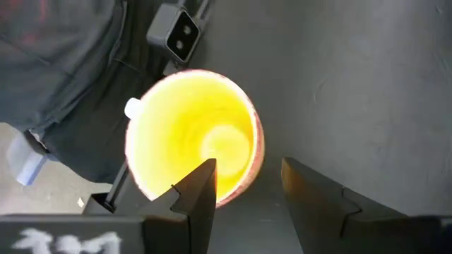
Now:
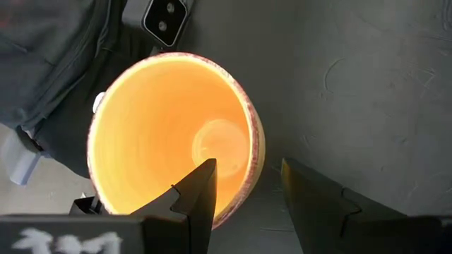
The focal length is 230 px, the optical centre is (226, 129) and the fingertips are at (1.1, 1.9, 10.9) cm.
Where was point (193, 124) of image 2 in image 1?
[204, 128]
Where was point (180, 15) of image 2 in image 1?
[194, 36]
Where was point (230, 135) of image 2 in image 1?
[234, 138]
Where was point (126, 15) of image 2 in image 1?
[152, 36]
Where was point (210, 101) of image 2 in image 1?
[221, 108]
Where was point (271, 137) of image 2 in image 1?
[269, 140]
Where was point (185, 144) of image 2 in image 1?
[194, 146]
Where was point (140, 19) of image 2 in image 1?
[163, 40]
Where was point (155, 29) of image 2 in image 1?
[174, 47]
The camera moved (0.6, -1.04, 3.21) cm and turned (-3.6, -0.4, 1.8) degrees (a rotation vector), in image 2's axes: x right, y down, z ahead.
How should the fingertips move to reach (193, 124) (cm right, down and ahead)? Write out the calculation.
Match in image 1: (204, 128)
Lens distortion: small
Corrected for the turn = (204, 128) rotated by (3.6, 0.4, -1.8) degrees = (205, 114)
Parallax in x = 205 - 193 = 12 px
Pixels from centre = 205 - 226 = -21 px
Depth = (focal length * move right - pixels from centre * move ahead) / parallax = (230 * 0.6 - (-21) * 3.21) / 12 = (138 - (-67.41)) / 12 = 205.41 / 12 = 17.1 cm
Right of the camera = (x - centre x) * depth / focal length = (193 - 226) * 17.1 / 230 = -2.5 cm
Down from the camera = (y - centre y) * depth / focal length = (124 - 129) * 17.1 / 230 = -0.4 cm
From the fingertips = (right, down, depth) - fingertips = (-2.5, -0.4, 17.1) - (1.1, 1.9, 10.9) = (-3.6, -2.3, 6.2) cm
Between the fingers? no
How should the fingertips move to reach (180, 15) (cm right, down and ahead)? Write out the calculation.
Match in image 1: (194, 36)
Lens distortion: small
Corrected for the turn = (194, 36) rotated by (3.6, 0.4, -1.8) degrees = (192, 20)
Parallax in x = 192 - 180 = 12 px
Pixels from centre = 192 - 226 = -34 px
Depth = (focal length * move right - pixels from centre * move ahead) / parallax = (230 * 0.6 - (-34) * 3.21) / 12 = (138 - (-109.14)) / 12 = 247.14 / 12 = 20.6 cm
Right of the camera = (x - centre x) * depth / focal length = (180 - 226) * 20.6 / 230 = -4.1 cm
Down from the camera = (y - centre y) * depth / focal length = (15 - 129) * 20.6 / 230 = -10.2 cm
From the fingertips = (right, down, depth) - fingertips = (-4.1, -10.2, 20.6) - (1.1, 1.9, 10.9) = (-5.2, -12.1, 9.7) cm
Between the fingers? no
